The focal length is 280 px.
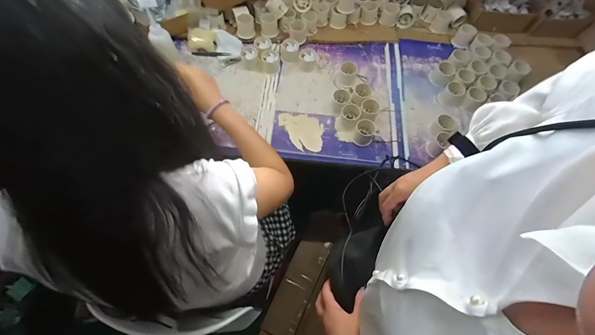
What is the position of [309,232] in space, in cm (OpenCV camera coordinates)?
(5.0, 26.3, 114.6)

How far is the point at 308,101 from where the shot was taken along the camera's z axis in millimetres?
830

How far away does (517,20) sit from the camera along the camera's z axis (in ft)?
3.10

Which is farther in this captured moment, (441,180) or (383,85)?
(383,85)

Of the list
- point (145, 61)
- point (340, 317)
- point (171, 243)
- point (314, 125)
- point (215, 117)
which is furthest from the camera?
point (314, 125)

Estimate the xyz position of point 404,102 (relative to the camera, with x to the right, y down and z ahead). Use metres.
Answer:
(0.315, -0.190, 0.830)

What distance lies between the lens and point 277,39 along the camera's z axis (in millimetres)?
900

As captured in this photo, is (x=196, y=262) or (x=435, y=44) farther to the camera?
(x=435, y=44)

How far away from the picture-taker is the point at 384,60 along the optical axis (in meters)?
0.90

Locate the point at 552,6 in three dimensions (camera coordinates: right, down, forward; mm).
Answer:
(827, -523, 919)

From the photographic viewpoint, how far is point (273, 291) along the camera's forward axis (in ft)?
3.46

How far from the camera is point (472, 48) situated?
0.87 meters

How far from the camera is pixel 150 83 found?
318mm

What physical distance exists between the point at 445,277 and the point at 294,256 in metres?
0.93

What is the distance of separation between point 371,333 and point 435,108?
2.232 feet

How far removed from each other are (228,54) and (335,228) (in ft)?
2.48

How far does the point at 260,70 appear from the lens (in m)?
0.87

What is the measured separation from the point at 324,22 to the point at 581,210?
93.1cm

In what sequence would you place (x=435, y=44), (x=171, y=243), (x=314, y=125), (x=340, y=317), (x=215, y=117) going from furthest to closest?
(x=435, y=44) → (x=314, y=125) → (x=215, y=117) → (x=340, y=317) → (x=171, y=243)

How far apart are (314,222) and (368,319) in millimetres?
770

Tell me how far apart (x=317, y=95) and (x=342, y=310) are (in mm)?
579

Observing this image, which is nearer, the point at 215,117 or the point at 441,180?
the point at 441,180

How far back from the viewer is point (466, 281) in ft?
0.74
